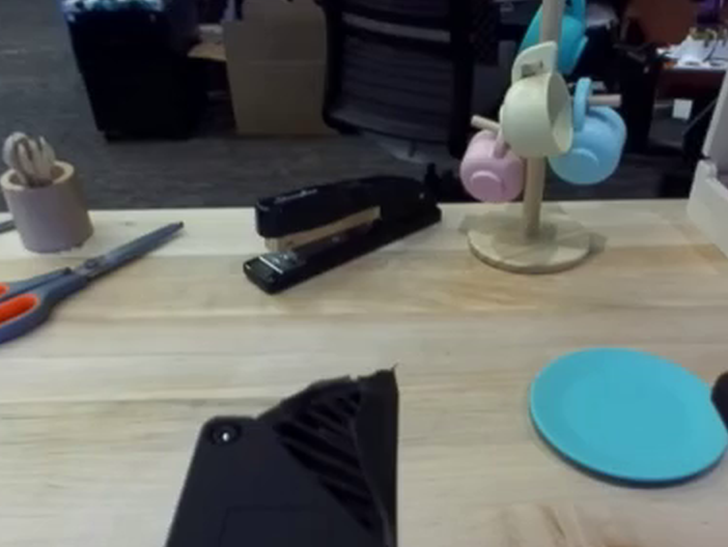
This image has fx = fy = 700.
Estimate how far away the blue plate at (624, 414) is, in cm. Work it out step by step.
Physical size ~ 11.2 cm
Edges: (534, 384), (724, 448)
Size in the image = sqrt((724 - 534)**2 + (448 - 384)**2) = 200 px
Depth = focal length * physical size / size in the image = 700 * 11.2 / 200 = 39.2 cm
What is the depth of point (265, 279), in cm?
53.7
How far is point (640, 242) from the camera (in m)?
0.597
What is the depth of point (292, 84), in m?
2.996
